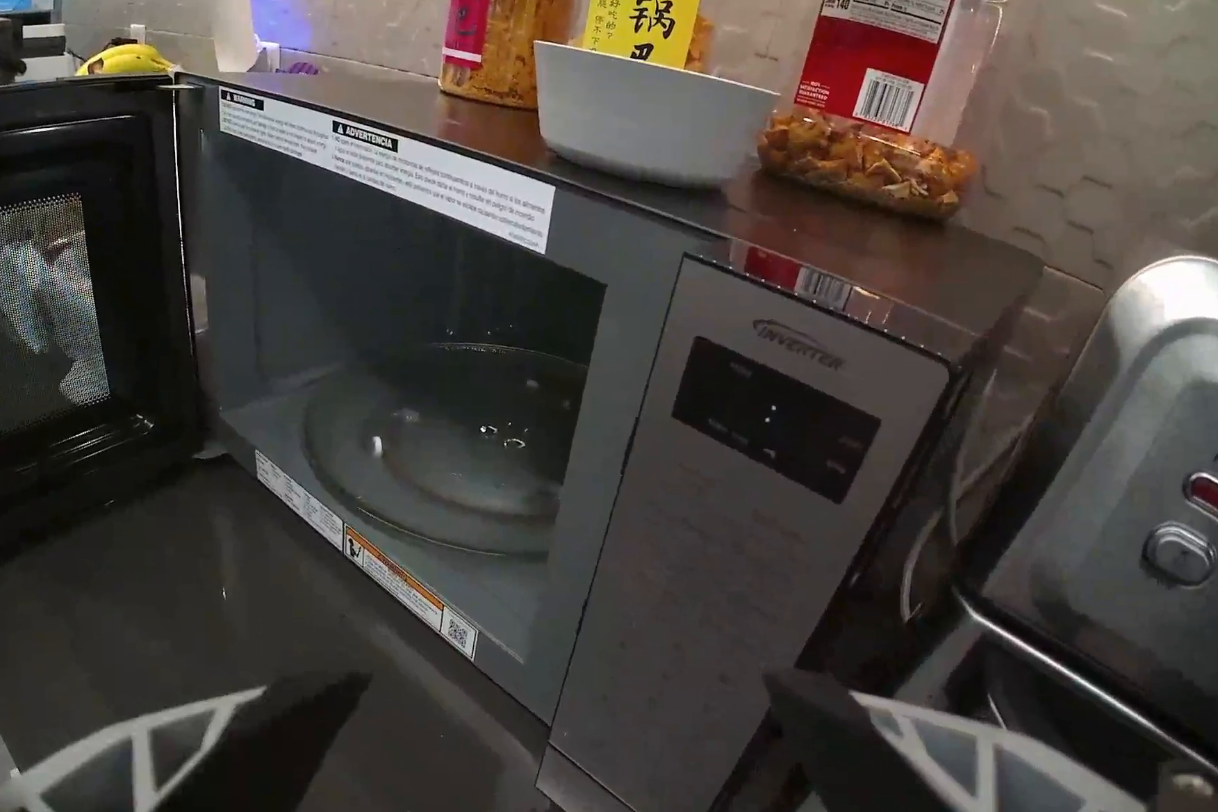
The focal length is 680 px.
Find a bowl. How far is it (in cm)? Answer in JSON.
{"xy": [623, 117], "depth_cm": 27.0}
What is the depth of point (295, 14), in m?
0.839
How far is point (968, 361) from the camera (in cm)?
17.8
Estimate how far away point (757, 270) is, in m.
0.198
